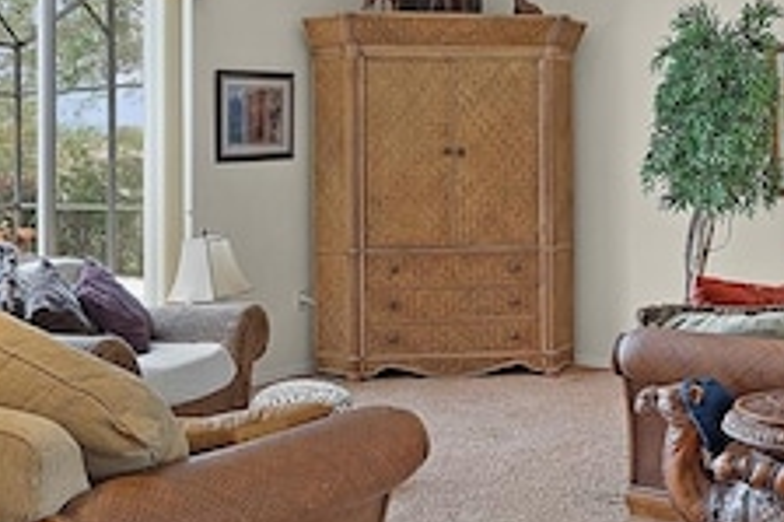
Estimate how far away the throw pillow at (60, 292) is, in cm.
406.6
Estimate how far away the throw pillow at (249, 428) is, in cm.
217.0
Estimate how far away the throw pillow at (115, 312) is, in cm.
434.0
